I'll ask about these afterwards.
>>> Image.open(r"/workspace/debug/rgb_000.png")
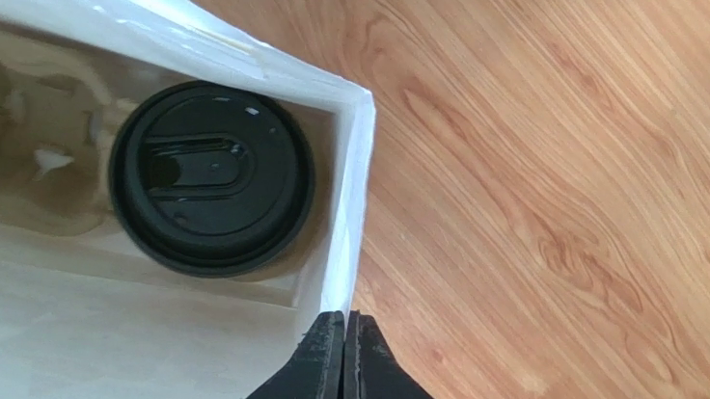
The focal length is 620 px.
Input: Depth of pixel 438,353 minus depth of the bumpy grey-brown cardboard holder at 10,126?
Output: approx. 6.5 centimetres
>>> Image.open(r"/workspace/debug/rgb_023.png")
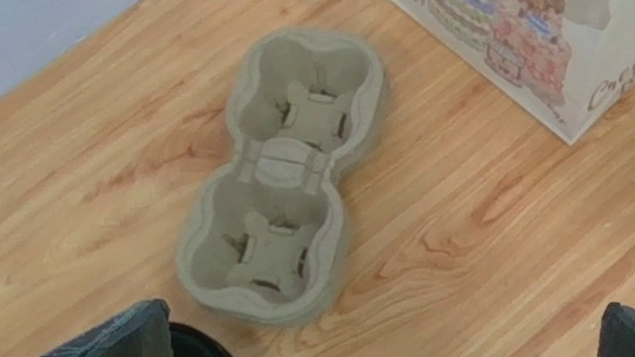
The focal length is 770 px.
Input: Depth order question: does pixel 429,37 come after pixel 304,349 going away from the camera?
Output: yes
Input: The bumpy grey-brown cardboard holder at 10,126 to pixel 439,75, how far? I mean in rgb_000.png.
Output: approx. 24.3 centimetres
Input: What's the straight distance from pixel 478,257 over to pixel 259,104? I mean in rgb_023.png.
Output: approx. 19.1 centimetres
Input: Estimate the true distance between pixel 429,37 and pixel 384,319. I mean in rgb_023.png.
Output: approx. 23.5 centimetres
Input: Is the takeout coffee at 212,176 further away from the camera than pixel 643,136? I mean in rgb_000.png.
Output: no
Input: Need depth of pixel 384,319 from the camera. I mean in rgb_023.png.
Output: approx. 53.0 centimetres
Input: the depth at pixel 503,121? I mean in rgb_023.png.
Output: approx. 57.8 centimetres
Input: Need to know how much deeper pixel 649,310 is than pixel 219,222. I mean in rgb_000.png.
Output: approx. 14.1 centimetres
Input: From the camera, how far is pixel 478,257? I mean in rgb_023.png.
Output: approx. 53.7 centimetres
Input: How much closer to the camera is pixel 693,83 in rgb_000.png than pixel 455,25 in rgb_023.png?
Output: 19.1 centimetres
